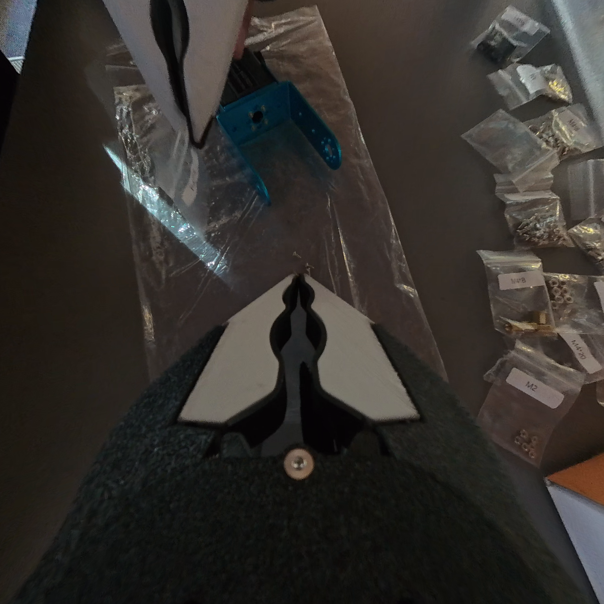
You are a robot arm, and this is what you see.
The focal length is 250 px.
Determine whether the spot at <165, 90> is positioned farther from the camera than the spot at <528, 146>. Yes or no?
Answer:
no
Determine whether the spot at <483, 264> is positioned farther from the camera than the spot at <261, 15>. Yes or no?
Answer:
no
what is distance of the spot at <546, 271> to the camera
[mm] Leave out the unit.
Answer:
170
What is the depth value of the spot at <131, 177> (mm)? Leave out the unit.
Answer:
180
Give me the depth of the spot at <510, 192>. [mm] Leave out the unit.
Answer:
182
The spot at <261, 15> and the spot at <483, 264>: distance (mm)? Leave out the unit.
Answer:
267
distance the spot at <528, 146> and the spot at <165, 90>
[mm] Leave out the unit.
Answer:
238
